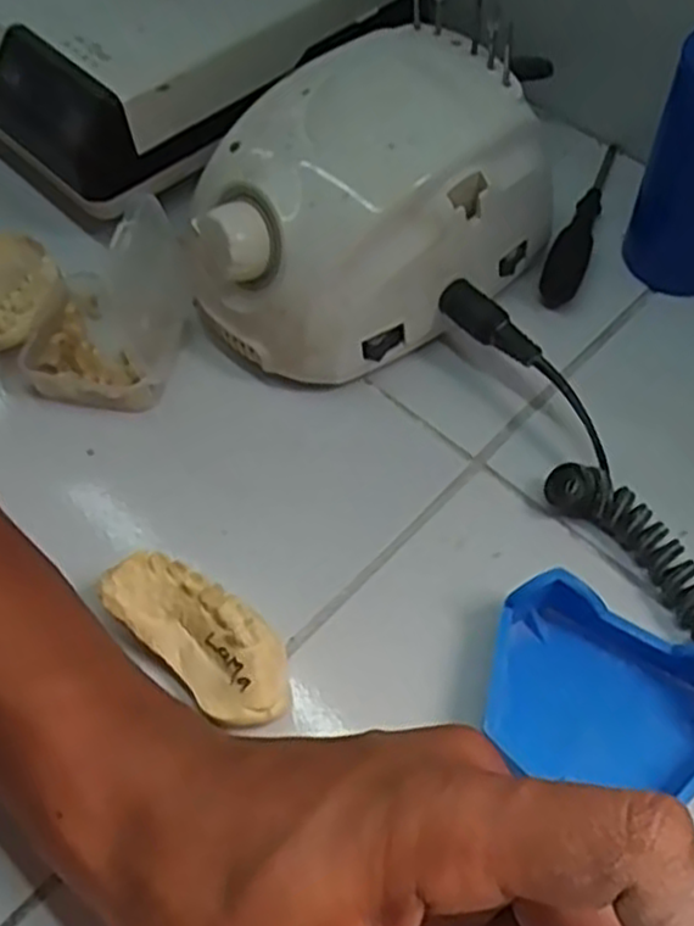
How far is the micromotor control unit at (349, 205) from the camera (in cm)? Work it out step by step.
Edges: (191, 205), (553, 205)
True span ≈ 14.7 cm
Apparent span = 553 − 191 = 362 px
Focal length ≈ 860 px
Depth = focal length × true span ÷ apparent span = 860 × 14.7 ÷ 362 = 34.9 cm
